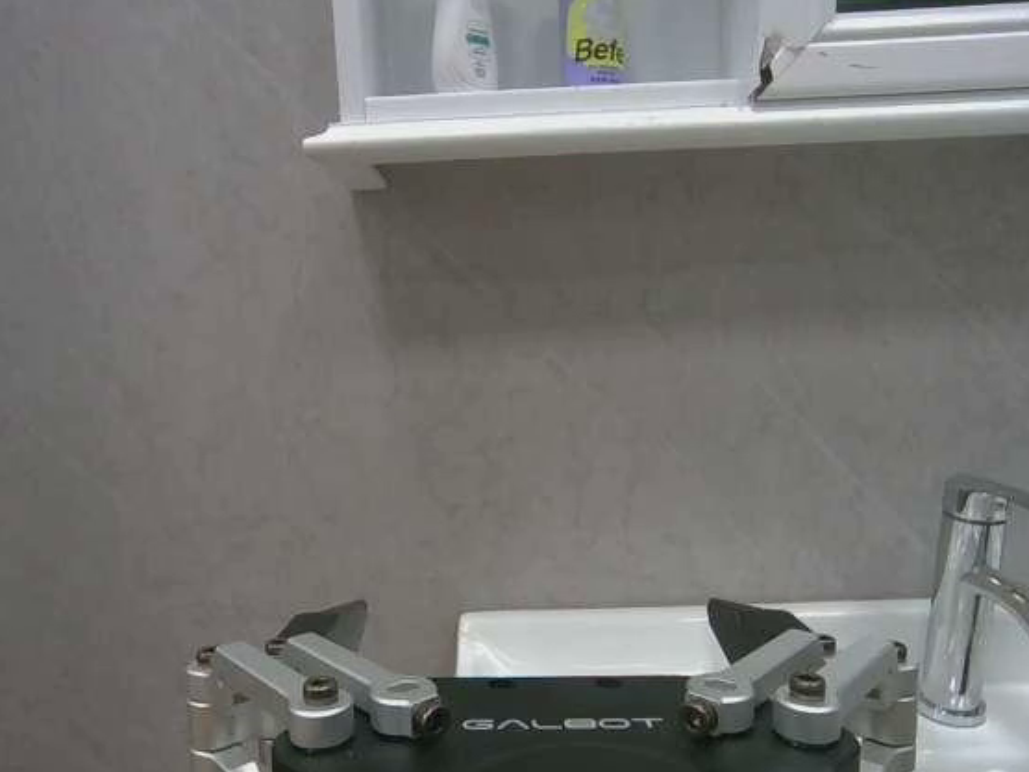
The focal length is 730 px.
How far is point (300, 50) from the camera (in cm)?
58.0
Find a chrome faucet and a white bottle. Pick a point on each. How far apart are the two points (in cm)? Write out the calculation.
Chrome faucet: at (968, 580), depth ≈ 53.3 cm
White bottle: at (463, 37), depth ≈ 49.3 cm
Offset across the image ≈ 53.0 cm
Depth offset = 53.3 − 49.3 = 4.0 cm
Distance = √(offset across the image² + depth offset²) = √(53.0² + 4.0²) = 53.2 cm
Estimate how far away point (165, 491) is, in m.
0.646
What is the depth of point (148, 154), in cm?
59.8
